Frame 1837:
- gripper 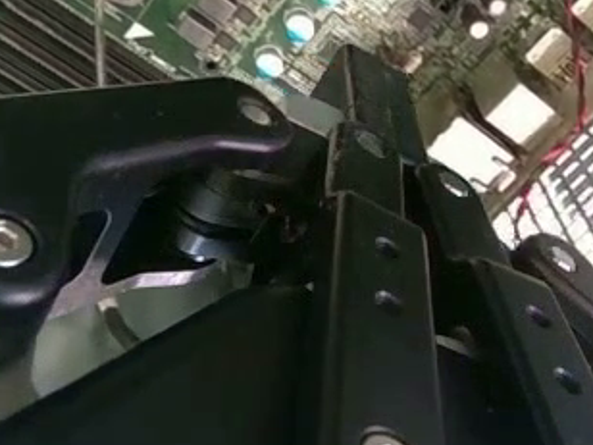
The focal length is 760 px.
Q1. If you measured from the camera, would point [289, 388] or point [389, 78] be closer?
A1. point [289, 388]

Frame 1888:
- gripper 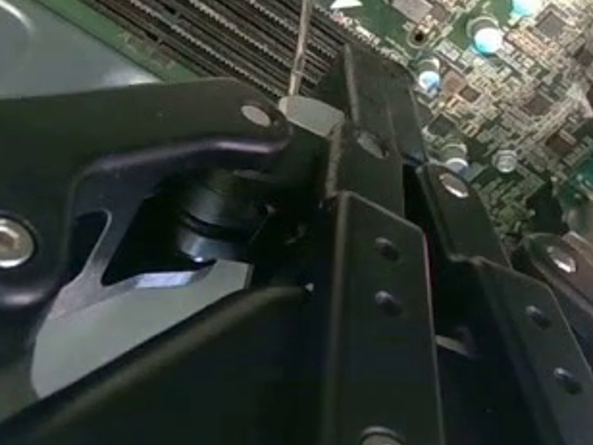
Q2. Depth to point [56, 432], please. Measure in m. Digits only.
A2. 0.063

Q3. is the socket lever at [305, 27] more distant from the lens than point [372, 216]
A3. Yes.

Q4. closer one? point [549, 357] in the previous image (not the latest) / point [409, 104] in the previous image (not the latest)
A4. point [549, 357] in the previous image (not the latest)

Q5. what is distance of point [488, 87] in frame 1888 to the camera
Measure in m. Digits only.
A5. 0.224

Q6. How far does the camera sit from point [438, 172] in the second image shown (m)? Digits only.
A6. 0.127

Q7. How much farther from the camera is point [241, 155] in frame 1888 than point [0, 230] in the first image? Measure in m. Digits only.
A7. 0.032

